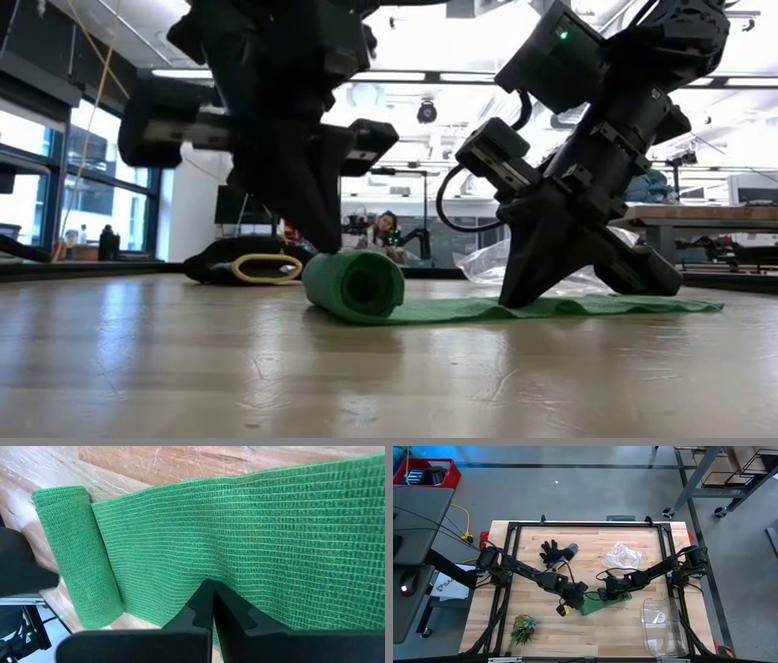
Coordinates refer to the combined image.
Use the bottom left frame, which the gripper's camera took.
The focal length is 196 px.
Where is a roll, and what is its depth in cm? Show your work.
Position in the image: (76, 555)
Endpoints: (57, 487), (105, 625)
Apparent size = √((105 − 57)² + (625 − 487)²) = 146 px
Physical size ≈ 10.4 cm
Distance from the camera = focal length × physical size / apparent size = 196 × 10.4 / 146 = 14.0 cm
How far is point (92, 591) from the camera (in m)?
0.141
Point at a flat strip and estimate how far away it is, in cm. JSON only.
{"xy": [252, 524], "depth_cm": 7.4}
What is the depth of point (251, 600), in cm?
8.6
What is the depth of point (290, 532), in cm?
6.8
